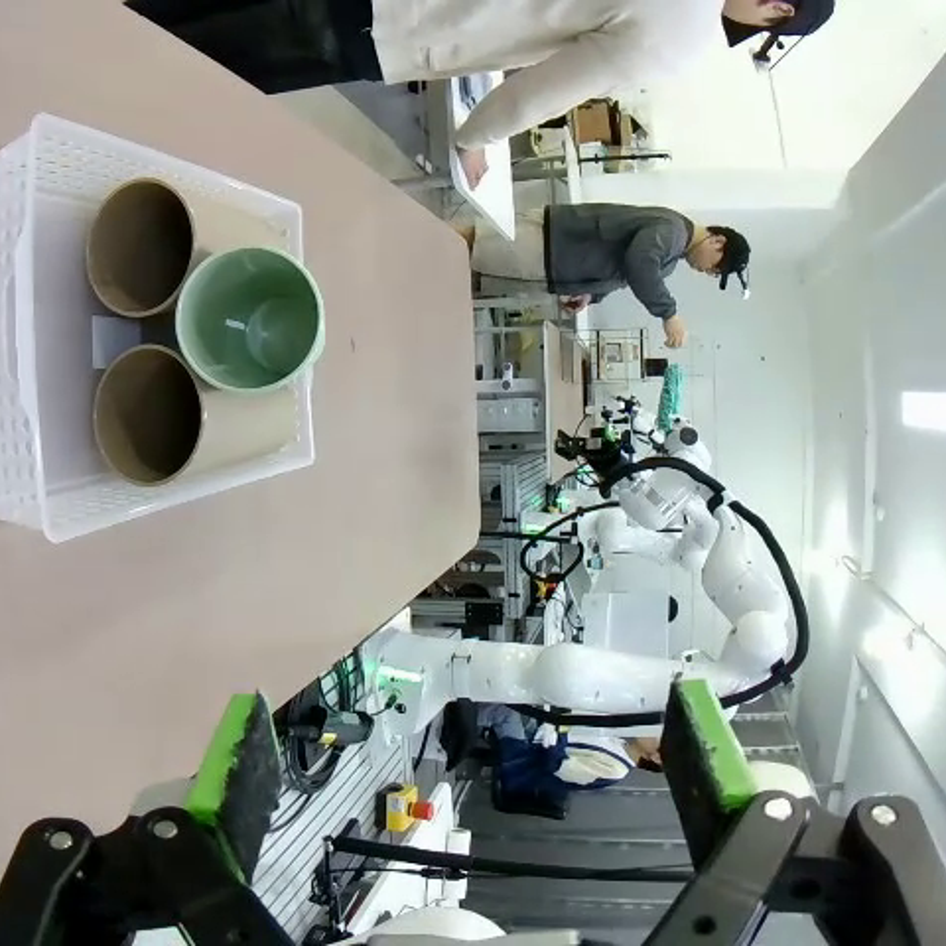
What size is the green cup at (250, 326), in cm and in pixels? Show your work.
Actual size ≈ 8.5 cm
Edges: (250, 247), (250, 391)
Size in pixels = 391 - 247 = 144 px
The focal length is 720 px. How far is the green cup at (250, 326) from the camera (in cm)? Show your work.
Depth = focal length × actual size / size in pixels = 720 × 8.5 / 144 = 42.5 cm
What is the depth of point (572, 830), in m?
3.138
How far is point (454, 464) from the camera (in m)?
1.194
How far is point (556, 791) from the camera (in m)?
3.156
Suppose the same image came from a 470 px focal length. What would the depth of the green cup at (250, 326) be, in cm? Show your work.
Depth = focal length × actual size / size in pixels = 470 × 8.5 / 144 = 27.7 cm
